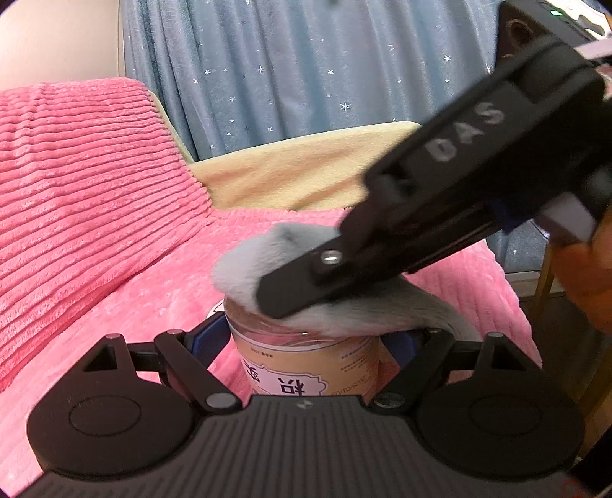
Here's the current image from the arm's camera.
Of the fluffy grey-blue cloth at pixel <245, 264> and the blue star-patterned curtain at pixel <306, 69>, the camera is closer to the fluffy grey-blue cloth.
Checking pixel <275, 99> against pixel <118, 269>, the farther from the camera turns out to be pixel <275, 99>.
The direct distance between pixel <275, 99> and pixel <350, 150> works out to 326 mm.
Measured point to point, the fluffy grey-blue cloth at pixel <245, 264> and the pink ribbed cushion at pixel <77, 172> are 444 mm apart.
Of the pair pixel <80, 339> and the pink ribbed cushion at pixel <77, 172>, the one farther out is the pink ribbed cushion at pixel <77, 172>.
The distance between the lens and pixel <417, 110> is 575 mm.
In camera coordinates, pixel <350, 150> has a depth of 511 mm.
